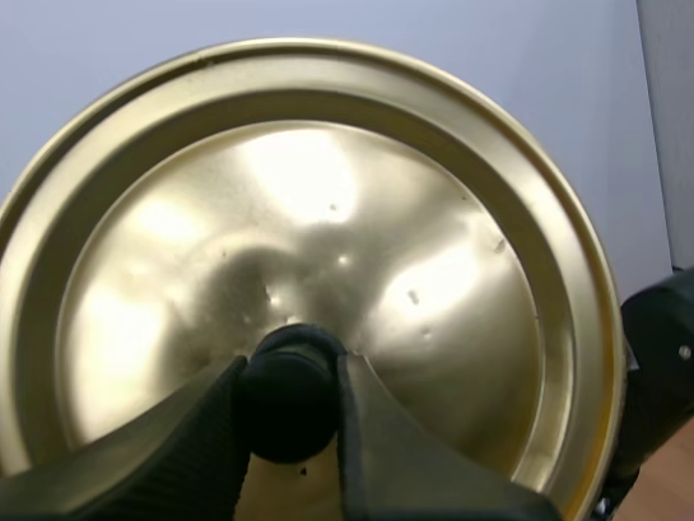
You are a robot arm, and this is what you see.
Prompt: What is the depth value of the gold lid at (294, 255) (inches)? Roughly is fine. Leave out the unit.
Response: 6

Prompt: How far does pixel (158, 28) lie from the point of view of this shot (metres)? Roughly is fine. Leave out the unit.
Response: 0.38

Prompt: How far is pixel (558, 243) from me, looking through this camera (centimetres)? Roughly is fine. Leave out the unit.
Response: 14

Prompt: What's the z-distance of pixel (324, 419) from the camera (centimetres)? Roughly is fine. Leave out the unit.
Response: 11

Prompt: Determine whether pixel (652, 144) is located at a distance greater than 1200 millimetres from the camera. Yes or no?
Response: No

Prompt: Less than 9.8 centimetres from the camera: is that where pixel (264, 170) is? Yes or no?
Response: No

